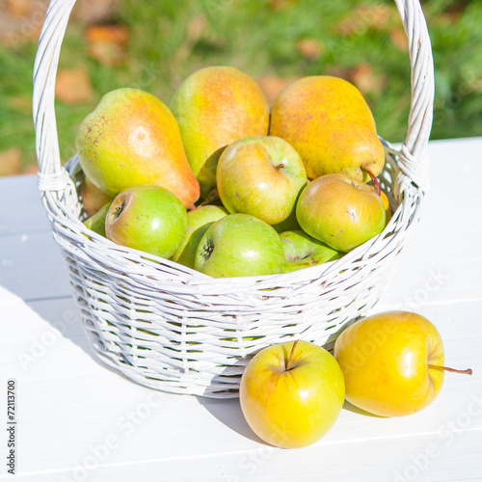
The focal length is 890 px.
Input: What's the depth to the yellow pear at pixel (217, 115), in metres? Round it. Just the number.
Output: 0.71
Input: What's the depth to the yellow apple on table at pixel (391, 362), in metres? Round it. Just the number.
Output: 0.58
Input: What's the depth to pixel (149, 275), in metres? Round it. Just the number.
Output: 0.56
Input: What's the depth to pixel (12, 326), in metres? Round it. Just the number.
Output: 0.69
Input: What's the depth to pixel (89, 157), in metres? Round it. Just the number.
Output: 0.68
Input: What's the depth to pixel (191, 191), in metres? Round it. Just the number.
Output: 0.71
